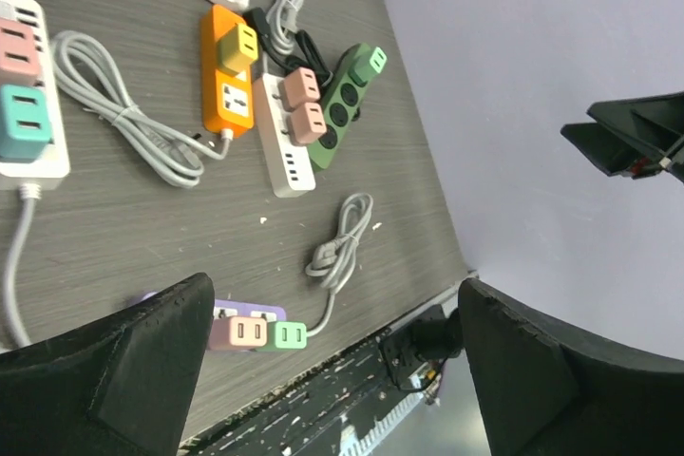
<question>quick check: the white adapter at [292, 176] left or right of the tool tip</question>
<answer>With respect to the fingers, the white adapter at [292, 176] is located on the left.</answer>
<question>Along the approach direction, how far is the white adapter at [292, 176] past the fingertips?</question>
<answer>Along where the gripper points, the separation between its tips and the white adapter at [292, 176] is 30.0 centimeters.</answer>
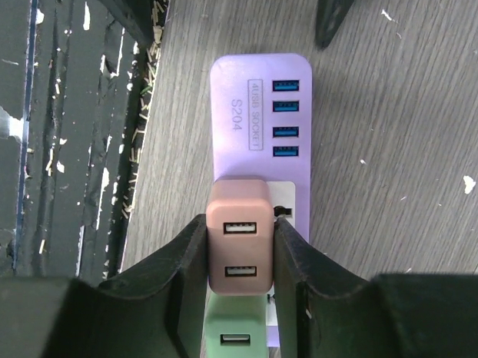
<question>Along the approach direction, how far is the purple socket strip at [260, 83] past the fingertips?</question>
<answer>Along where the gripper points, the separation between its tips and the purple socket strip is 5.3 centimeters.</answer>
